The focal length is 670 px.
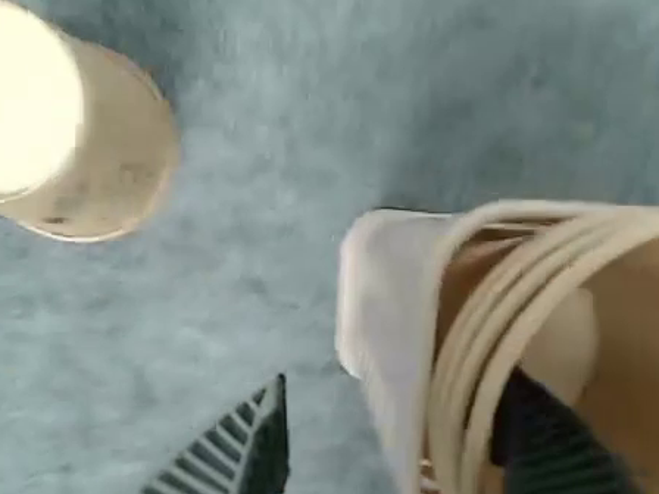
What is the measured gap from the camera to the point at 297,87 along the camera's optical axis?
25.9 cm

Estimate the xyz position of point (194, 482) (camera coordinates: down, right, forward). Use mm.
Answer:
(35, -20, 97)

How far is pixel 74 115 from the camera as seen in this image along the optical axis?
180 mm

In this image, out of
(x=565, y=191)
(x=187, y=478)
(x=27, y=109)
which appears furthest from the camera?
(x=565, y=191)

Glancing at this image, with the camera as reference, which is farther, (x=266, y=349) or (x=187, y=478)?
(x=266, y=349)

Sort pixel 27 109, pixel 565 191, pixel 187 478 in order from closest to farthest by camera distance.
pixel 187 478
pixel 27 109
pixel 565 191

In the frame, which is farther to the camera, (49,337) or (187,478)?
(49,337)

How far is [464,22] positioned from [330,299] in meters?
0.116

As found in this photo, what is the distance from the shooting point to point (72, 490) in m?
0.271

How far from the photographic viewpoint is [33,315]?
0.268 metres

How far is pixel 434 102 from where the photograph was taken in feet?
0.840

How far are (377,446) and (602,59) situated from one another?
0.171 m

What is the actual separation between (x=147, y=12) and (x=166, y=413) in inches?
6.11

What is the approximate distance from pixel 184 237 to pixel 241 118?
5.1cm

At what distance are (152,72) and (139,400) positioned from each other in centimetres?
12.8

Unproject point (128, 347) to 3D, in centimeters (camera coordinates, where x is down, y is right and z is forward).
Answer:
(4.0, -7.9, 26.6)

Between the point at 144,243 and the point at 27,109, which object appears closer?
the point at 27,109

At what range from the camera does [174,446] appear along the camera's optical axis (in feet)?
0.878

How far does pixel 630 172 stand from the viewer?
0.253m

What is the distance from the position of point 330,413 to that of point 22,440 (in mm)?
125

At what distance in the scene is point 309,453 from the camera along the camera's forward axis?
0.264 metres

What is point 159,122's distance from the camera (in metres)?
0.242

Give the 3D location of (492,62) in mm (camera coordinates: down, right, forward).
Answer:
(-69, 61, 253)
